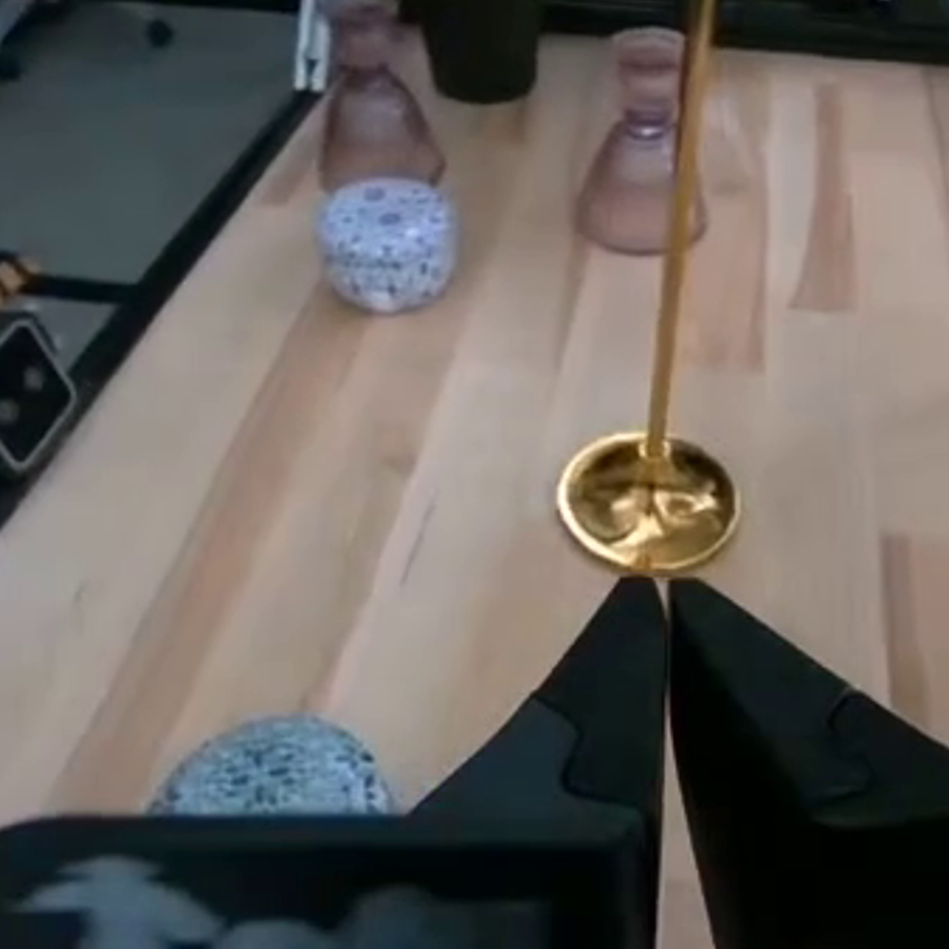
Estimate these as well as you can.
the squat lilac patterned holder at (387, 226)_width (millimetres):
57
